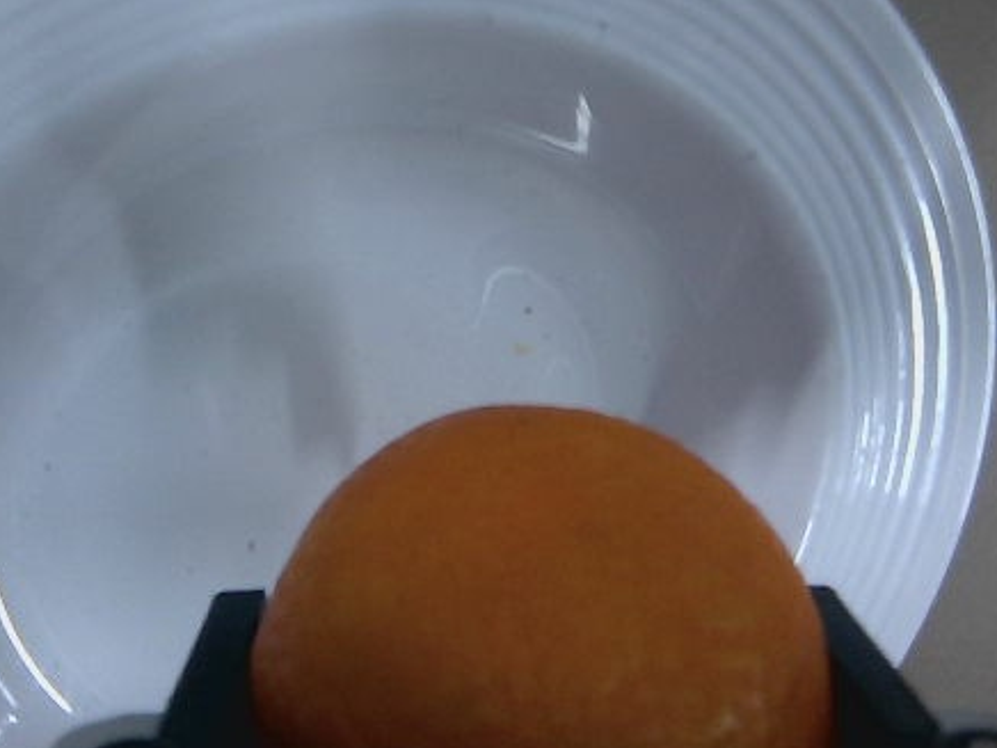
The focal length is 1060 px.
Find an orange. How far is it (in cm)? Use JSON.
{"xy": [536, 607], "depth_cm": 12.0}
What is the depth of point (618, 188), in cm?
17.5
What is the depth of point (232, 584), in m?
0.187
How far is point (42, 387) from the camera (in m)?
0.158
